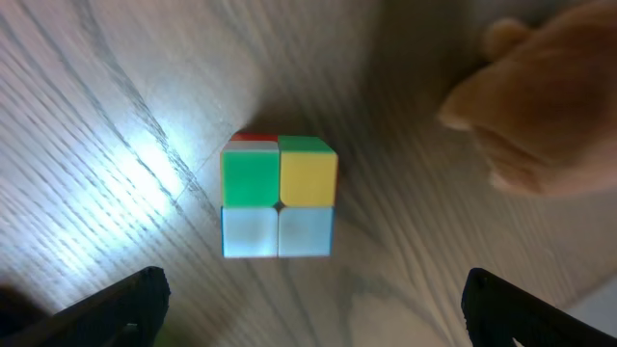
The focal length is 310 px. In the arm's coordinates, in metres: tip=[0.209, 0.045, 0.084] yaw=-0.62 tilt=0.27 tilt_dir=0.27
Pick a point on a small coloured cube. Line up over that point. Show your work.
Small coloured cube: at (280, 197)
Where the gripper would land: (290, 223)
Error right in the image ≈ -0.004 m
Error up in the image ≈ 0.013 m
Image right, in the arm's axes = (cos(yaw), sin(yaw)) = (cos(-0.62), sin(-0.62)) = (0.814, -0.581)
Image up, in the arm's axes = (-sin(yaw), cos(yaw)) = (0.581, 0.814)
Move = error right × image right + error up × image up = -0.004 × (0.814, -0.581) + 0.013 × (0.581, 0.814) = (0.004, 0.013) m
Target = tip + move = (0.209, 0.045) + (0.004, 0.013) = (0.213, 0.058) m
Distance to move = √(0.004² + 0.013²) = 0.014 m
Already lined up (within 0.02 m)? 0.014 < 0.02, so yes
